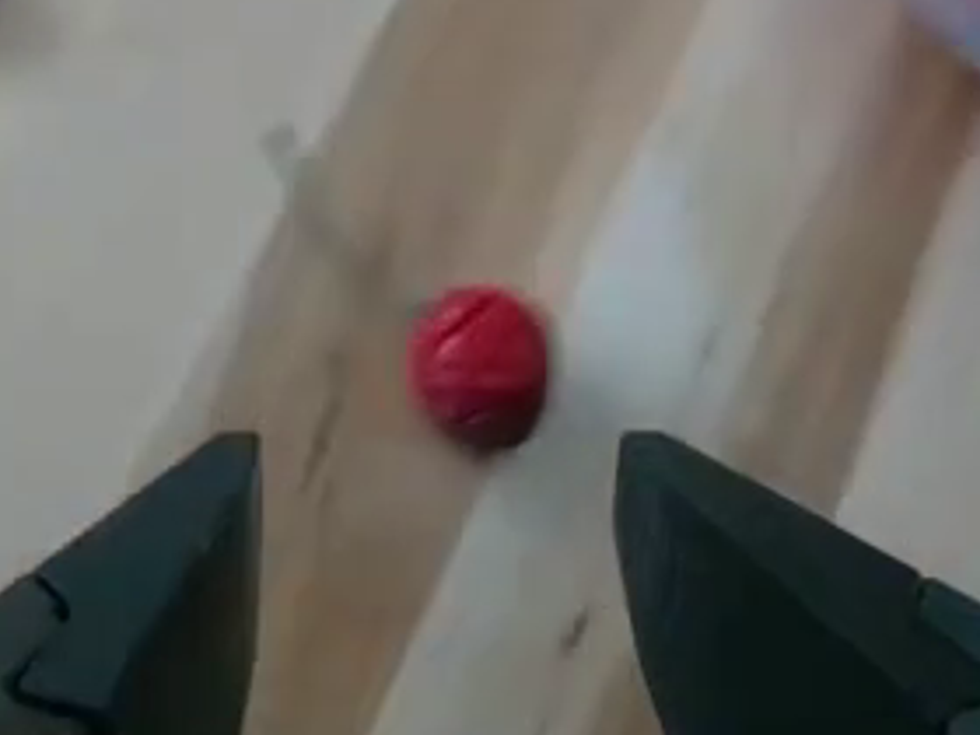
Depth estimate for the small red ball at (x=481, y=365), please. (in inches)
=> about 5.9 inches
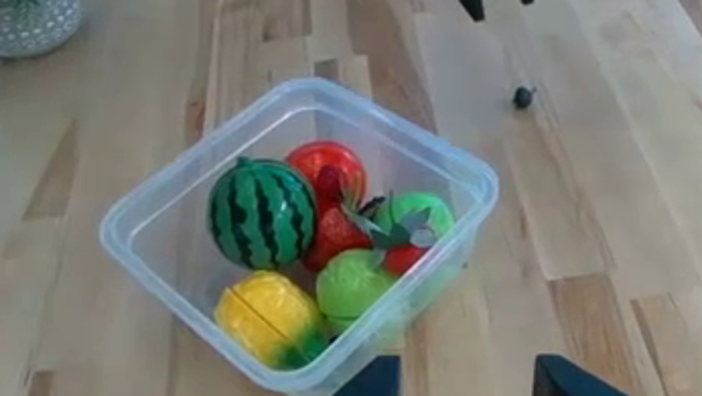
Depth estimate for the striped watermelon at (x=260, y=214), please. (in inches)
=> about 14.5 inches
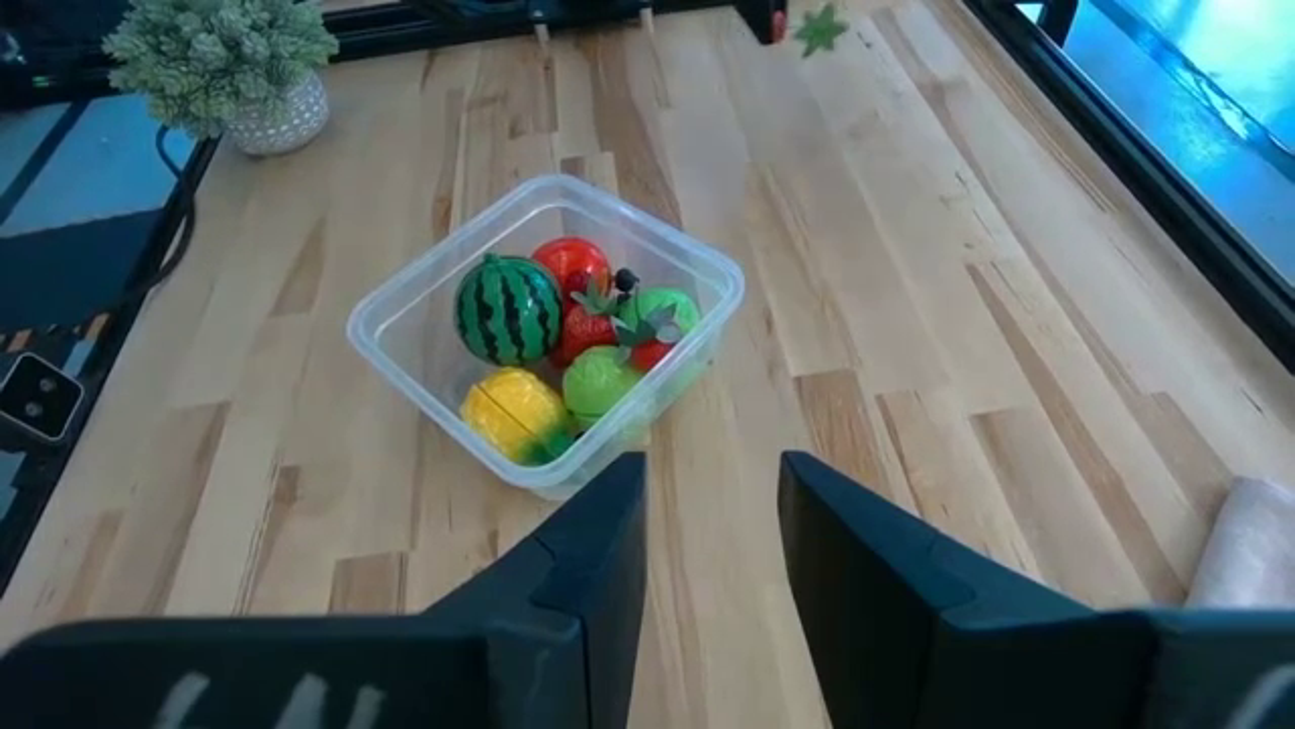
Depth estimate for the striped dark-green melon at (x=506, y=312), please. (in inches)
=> about 14.5 inches
